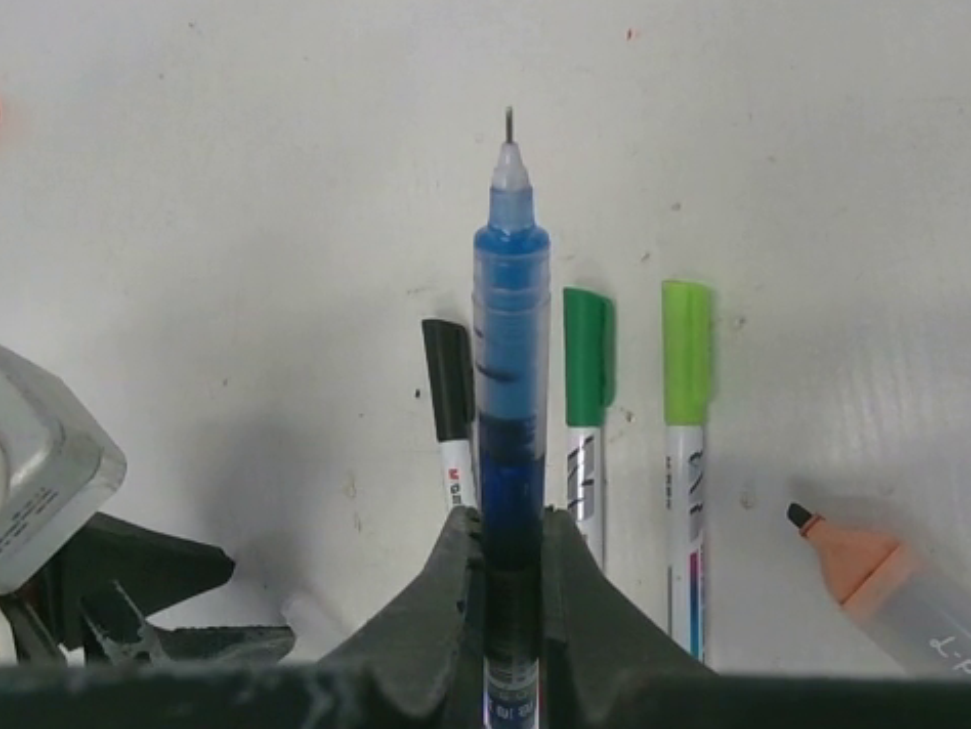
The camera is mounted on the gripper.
To reach the horizontal middle of the picture, the lime pen at <689, 302> must slide left.
The lime pen at <689, 302> sits, compared with the blue pen at <511, 275>, to the right in the photo.
the depth move for the lime pen at <689, 302> to reach the blue pen at <511, 275>, relative to the camera, is closer
